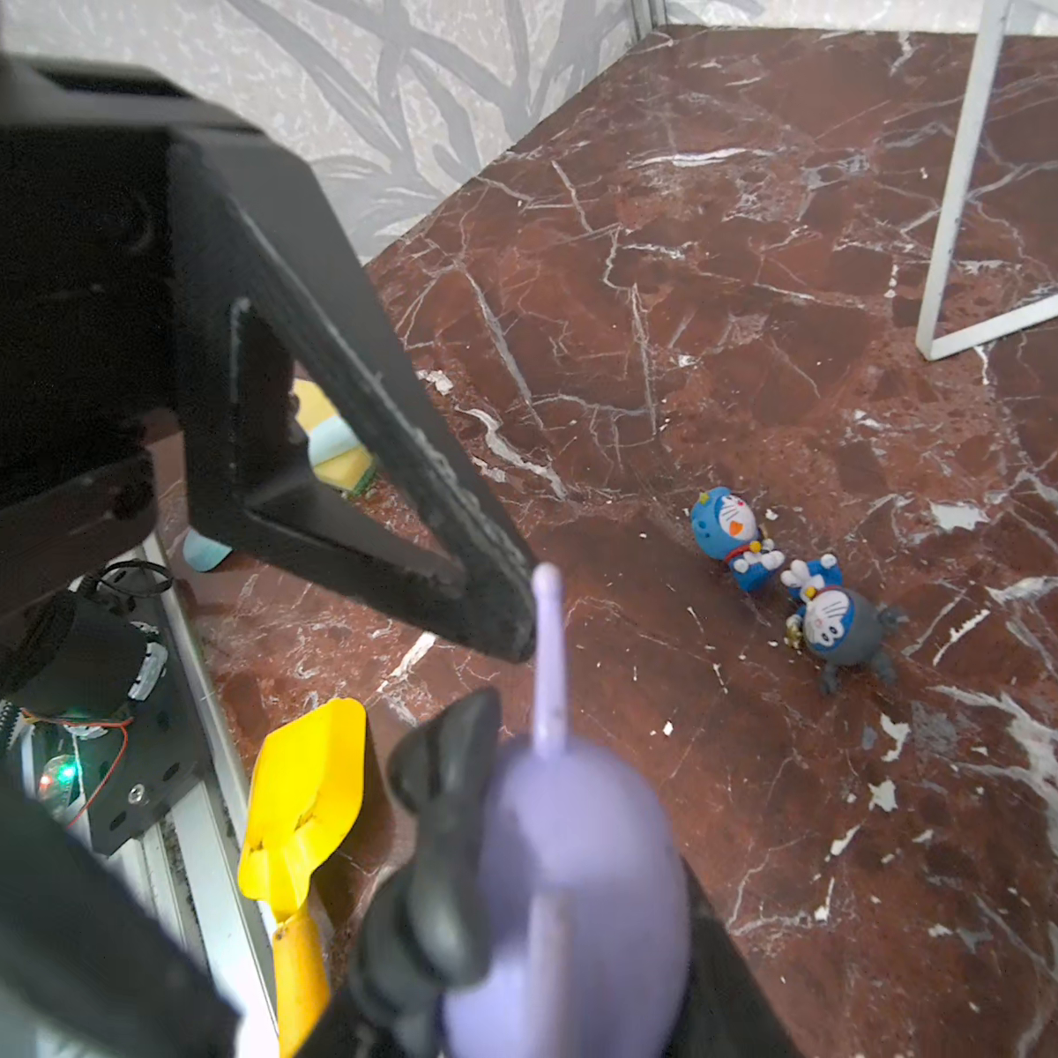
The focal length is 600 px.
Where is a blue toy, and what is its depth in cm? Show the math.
Position in the image: (721, 519)
Edge pixels: (698, 500), (773, 574)
Span in the image = sqrt((773 - 698)^2 + (574 - 500)^2) = 105 px
Actual span ≈ 4.6 cm
Depth = focal length * actual span / span in the image = 600 * 4.6 / 105 = 26.3 cm
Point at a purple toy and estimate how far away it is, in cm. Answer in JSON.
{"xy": [580, 868], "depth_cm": 6.0}
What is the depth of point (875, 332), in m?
0.34
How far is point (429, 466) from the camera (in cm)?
8.1
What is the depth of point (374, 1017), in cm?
6.1
